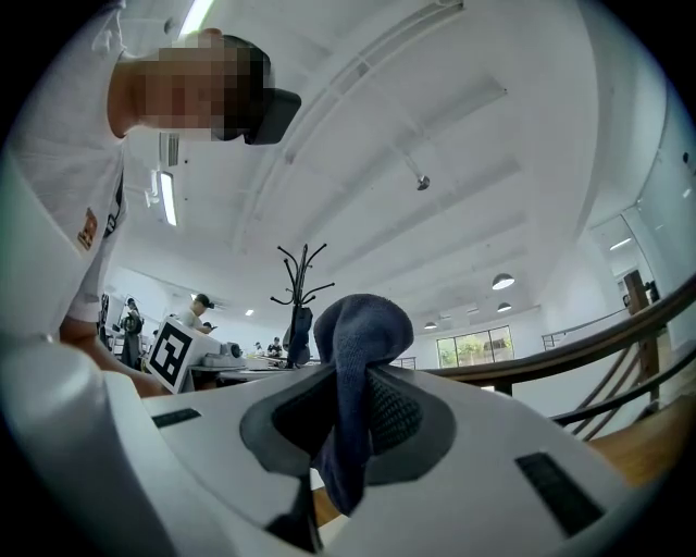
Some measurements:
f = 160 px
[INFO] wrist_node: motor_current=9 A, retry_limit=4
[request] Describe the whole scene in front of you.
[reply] You are in a large, bright indoor space with a white ceiling, and your gripper is pinching a dark blue cloth. A person in a white top and a dark cap is close by on the left, and other people are farther back near tables. A coat stand is in the middle distance, with curved dark railings on the right and a window in the far wall.
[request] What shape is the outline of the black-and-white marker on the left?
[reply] Roughly square
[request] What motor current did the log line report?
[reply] 9 A
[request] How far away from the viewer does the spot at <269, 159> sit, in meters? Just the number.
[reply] 2.58
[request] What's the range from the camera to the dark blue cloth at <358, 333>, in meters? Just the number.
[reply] 0.10
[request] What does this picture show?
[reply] A gripper holds a dark blue piece of fabric in a bright white room, with a person wearing a cap close by on the left.
